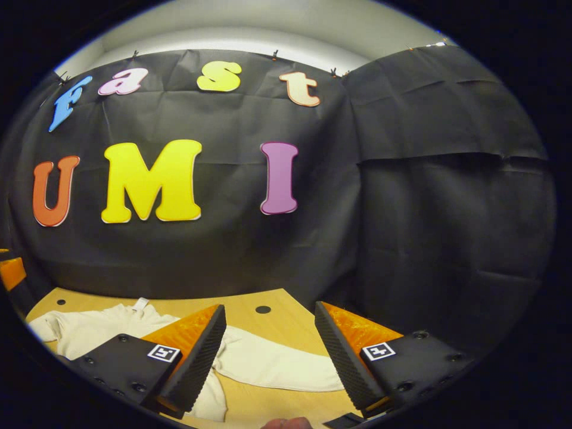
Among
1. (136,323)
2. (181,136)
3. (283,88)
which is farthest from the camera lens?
(283,88)

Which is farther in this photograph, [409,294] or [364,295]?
[364,295]

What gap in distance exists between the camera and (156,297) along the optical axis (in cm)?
54.8

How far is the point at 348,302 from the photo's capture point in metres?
0.856

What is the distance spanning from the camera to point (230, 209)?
0.643 m

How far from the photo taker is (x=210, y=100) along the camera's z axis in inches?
23.70

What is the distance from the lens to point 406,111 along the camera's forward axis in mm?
583

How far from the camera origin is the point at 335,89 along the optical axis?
84.1 centimetres

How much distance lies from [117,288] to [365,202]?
1141 mm

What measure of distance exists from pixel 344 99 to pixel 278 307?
1182 millimetres

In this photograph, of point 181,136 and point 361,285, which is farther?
point 361,285

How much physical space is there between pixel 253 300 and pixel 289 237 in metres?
0.318

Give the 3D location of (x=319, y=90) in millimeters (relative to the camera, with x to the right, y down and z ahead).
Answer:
(193, -754, 806)

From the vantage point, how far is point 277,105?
725mm

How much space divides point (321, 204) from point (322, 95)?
2.171 ft

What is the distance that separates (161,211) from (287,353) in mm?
612

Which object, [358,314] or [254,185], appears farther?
[358,314]

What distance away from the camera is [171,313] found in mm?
484

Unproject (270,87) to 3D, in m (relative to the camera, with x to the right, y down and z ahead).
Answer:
(-0.059, -0.686, 0.713)

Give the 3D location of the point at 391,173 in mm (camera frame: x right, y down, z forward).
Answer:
(445, -198, 698)

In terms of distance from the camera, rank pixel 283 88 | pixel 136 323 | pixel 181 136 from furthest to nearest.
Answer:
pixel 283 88, pixel 181 136, pixel 136 323

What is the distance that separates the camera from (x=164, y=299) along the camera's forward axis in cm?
56.4

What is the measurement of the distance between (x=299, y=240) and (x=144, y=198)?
2.044 ft
